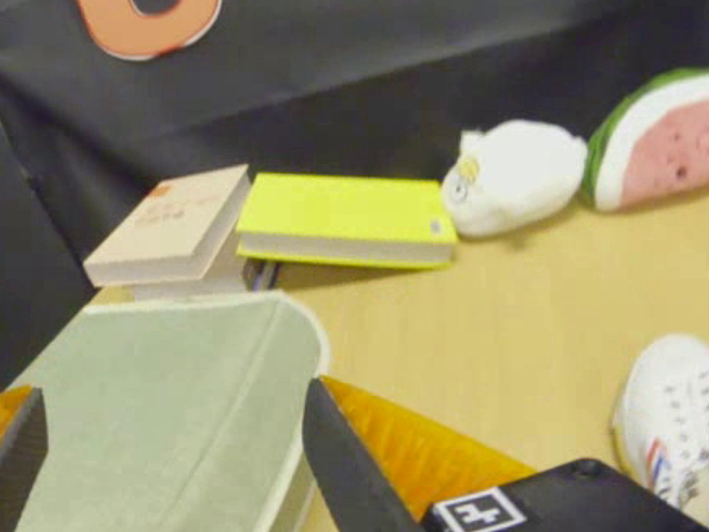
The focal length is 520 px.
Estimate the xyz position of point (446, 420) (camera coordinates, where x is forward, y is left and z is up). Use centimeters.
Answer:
(42.3, -8.7, -15.0)

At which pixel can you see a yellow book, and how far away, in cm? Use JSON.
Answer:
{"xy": [349, 219], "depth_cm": 60.3}

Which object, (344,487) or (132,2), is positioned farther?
(132,2)

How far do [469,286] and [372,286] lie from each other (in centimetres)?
11.6

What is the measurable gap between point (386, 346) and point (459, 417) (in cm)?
13.1

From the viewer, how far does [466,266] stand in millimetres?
605

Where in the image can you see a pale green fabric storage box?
[161, 448]

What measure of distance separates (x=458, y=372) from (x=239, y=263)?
0.968 ft

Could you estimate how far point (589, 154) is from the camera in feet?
2.023

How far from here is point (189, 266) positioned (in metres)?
0.572

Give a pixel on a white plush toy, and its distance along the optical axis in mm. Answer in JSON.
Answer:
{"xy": [510, 175], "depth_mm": 594}

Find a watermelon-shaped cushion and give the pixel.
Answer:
(682, 138)

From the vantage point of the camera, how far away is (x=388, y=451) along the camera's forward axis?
0.402 ft

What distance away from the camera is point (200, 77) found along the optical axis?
826mm

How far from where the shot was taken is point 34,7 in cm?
74.2

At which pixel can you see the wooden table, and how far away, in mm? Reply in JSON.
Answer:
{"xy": [550, 339], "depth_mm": 469}

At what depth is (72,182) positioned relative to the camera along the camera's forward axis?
0.955 meters

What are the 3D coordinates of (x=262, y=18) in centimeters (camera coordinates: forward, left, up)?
(76.4, 13.1, 46.4)

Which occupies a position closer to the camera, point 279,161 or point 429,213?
point 429,213

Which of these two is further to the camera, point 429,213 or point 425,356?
point 429,213

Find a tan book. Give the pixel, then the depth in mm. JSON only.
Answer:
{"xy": [174, 229], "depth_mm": 604}

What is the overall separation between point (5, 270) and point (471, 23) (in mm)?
1014

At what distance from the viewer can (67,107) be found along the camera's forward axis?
84.2 cm
